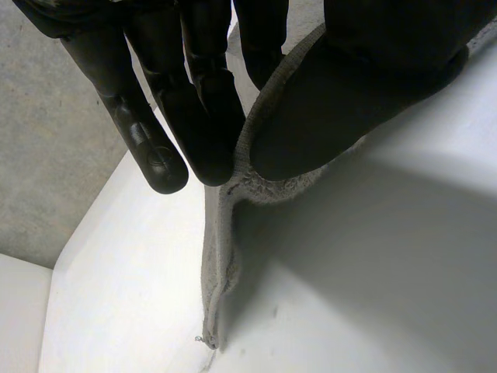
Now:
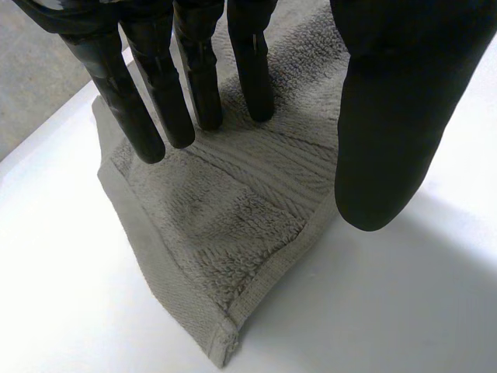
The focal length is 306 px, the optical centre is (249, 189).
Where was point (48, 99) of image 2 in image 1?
[89, 187]
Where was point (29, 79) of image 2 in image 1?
[69, 175]
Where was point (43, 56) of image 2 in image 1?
[77, 151]
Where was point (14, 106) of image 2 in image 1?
[62, 201]
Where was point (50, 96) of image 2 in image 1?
[90, 184]
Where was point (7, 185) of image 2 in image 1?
[68, 282]
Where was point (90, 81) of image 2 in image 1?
[121, 160]
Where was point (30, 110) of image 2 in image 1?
[76, 201]
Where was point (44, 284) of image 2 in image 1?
out of view
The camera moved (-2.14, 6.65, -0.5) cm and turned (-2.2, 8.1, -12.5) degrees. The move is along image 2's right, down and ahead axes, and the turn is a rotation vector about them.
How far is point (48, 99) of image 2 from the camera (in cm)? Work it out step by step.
Same point in image 1: (89, 187)
Lens distortion: small
Without the rotation = (89, 187) rotated by (2.2, -8.1, 12.5) degrees = (35, 132)
Shift in y = 132 - 99 = 33 px
Pixels from centre = 132 - 189 = -57 px
Depth = (focal length * move down - pixels from centre * move ahead) / shift = (306 * 6.65 - (-57) * (-0.5)) / 33 = (2034.9 - 28.5) / 33 = 2006.4 / 33 = 60.8 cm
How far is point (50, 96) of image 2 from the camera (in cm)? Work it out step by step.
Same point in image 1: (90, 184)
Lens distortion: small
Without the rotation = (90, 184) rotated by (2.2, -8.1, 12.5) degrees = (37, 129)
Shift in y = 129 - 96 = 33 px
Pixels from centre = 129 - 189 = -60 px
Depth = (focal length * move down - pixels from centre * move ahead) / shift = (306 * 6.65 - (-60) * (-0.5)) / 33 = (2034.9 - 30) / 33 = 2004.9 / 33 = 60.8 cm
